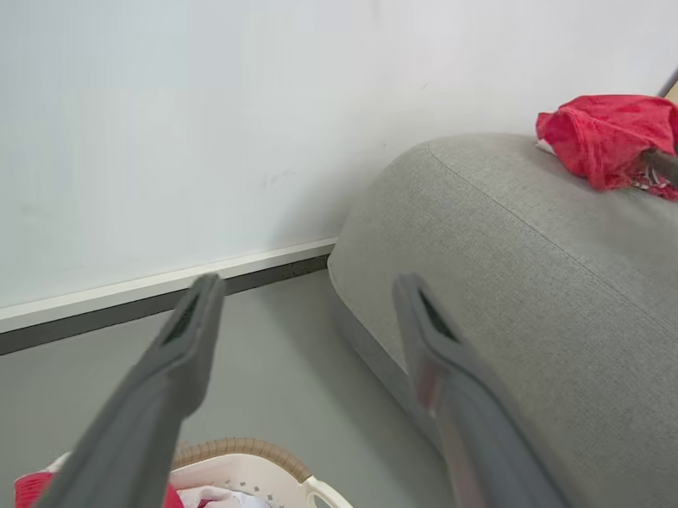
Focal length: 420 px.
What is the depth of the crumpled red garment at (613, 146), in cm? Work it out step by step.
Real size ≈ 10.3 cm
Endpoints: (607, 190), (621, 95)
Size in the image = √((621 − 607)² + (190 − 95)²) = 96 px
Distance from the camera = focal length × real size / size in the image = 420 × 10.3 / 96 = 45.1 cm
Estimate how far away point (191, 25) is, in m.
0.372
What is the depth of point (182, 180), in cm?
47.6
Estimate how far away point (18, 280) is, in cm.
43.4
